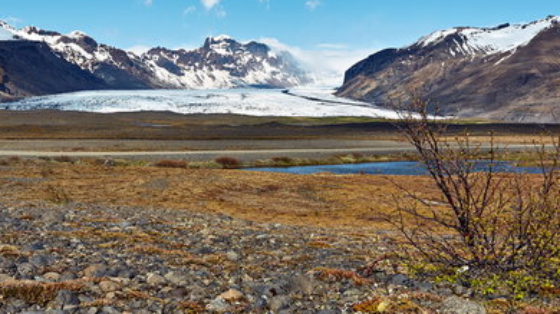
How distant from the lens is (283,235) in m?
17.6

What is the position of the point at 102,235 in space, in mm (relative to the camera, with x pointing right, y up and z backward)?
(-5141, -2291, -15127)

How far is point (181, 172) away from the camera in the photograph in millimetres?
46680

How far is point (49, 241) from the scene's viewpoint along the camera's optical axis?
44.5 feet

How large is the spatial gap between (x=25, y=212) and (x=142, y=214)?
179 inches

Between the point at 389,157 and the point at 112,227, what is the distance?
65901 mm

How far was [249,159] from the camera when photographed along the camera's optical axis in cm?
6808

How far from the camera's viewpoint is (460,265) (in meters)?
10.7

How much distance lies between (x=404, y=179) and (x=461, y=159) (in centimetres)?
3640

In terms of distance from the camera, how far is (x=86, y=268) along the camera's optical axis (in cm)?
1044

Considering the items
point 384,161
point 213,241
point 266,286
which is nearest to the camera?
point 266,286

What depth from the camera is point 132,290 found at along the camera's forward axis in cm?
914

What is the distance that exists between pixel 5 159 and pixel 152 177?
20306 mm

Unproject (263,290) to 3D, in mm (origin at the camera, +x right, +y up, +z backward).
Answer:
(-304, -2432, -9555)

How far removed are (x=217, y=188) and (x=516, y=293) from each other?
94.4 feet

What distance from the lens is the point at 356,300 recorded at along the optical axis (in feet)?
29.9

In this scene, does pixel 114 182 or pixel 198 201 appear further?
pixel 114 182

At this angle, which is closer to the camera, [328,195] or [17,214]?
[17,214]

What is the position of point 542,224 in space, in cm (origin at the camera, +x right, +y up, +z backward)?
(508, -131, -1026)

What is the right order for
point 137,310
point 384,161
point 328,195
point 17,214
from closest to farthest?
1. point 137,310
2. point 17,214
3. point 328,195
4. point 384,161

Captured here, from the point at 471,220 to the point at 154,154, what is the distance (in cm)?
6412

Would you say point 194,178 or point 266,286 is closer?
point 266,286

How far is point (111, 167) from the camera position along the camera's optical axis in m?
51.2
